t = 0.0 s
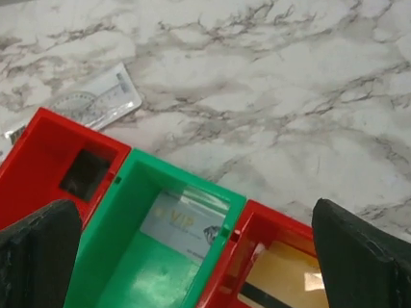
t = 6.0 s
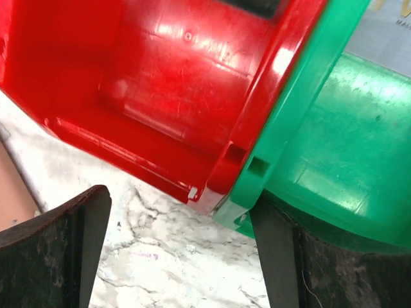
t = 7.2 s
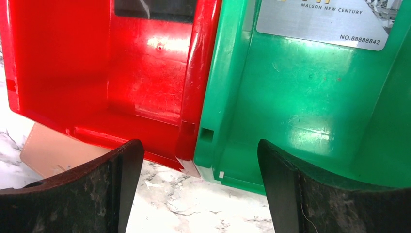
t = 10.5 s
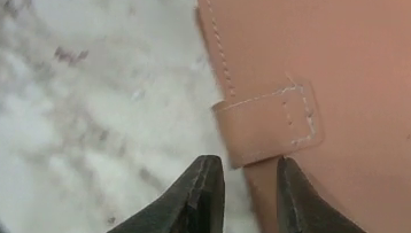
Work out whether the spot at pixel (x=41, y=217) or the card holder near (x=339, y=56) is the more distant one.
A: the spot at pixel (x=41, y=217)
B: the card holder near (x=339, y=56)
A

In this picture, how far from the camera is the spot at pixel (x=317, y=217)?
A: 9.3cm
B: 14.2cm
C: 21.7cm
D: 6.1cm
A

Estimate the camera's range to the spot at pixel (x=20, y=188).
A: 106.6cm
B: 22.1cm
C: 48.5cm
B

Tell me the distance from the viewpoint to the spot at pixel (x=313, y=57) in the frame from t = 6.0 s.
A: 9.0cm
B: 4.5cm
A

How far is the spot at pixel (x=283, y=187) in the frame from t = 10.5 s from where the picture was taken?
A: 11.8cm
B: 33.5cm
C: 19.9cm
A

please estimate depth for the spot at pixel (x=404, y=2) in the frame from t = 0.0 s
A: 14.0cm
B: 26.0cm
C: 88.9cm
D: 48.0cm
D

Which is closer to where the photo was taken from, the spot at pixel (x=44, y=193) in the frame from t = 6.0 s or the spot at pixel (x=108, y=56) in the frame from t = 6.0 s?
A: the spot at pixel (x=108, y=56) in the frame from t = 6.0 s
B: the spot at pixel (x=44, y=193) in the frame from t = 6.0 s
A

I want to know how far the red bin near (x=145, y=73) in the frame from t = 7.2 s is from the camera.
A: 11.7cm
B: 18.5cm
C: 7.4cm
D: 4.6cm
B

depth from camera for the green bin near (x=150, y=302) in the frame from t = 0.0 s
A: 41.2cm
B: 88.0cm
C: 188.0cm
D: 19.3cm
A

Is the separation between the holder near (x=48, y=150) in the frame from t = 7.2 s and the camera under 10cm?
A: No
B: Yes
A

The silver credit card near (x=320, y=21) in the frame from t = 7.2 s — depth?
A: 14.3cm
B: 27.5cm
A

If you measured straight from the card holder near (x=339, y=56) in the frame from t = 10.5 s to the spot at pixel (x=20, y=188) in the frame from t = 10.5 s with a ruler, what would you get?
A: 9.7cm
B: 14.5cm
B

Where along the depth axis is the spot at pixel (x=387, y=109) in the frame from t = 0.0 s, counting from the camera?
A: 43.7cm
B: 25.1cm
A

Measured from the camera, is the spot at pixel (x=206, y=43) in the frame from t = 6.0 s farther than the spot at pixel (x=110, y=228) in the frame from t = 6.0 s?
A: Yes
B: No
B

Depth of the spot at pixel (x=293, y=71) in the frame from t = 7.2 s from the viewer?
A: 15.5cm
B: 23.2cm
A

